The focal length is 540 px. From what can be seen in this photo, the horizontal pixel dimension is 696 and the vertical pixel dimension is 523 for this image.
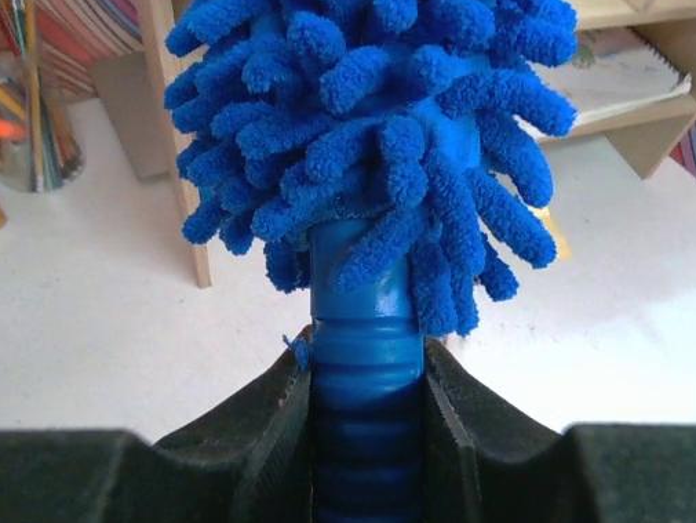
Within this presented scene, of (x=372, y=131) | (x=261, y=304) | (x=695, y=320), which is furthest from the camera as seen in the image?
(x=695, y=320)

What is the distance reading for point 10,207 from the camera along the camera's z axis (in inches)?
21.80

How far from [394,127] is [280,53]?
28mm

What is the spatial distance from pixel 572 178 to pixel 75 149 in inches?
22.96

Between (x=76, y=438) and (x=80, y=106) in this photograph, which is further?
(x=80, y=106)

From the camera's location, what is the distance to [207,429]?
0.079 m

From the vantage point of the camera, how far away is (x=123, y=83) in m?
0.662

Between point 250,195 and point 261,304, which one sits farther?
point 261,304

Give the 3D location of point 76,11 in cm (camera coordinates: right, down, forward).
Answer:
(-30.4, -27.9, 62.2)

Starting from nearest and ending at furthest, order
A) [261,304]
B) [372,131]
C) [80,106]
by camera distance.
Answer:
1. [372,131]
2. [261,304]
3. [80,106]

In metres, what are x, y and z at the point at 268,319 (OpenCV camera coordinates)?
(-0.075, 0.055, 0.514)

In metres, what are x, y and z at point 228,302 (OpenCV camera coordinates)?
(-0.113, 0.039, 0.519)

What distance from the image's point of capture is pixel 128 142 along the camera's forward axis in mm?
609

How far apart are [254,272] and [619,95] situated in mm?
421

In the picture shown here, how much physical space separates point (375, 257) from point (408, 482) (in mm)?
46

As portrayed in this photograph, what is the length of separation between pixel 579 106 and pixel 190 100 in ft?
1.681

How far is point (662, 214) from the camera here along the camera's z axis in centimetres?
66.5

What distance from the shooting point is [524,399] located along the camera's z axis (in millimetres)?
496

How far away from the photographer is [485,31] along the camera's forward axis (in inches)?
3.73

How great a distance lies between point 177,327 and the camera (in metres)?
0.499

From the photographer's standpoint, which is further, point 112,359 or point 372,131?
point 112,359

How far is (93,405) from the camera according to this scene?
0.450 m

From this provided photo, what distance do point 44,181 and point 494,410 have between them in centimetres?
58.9
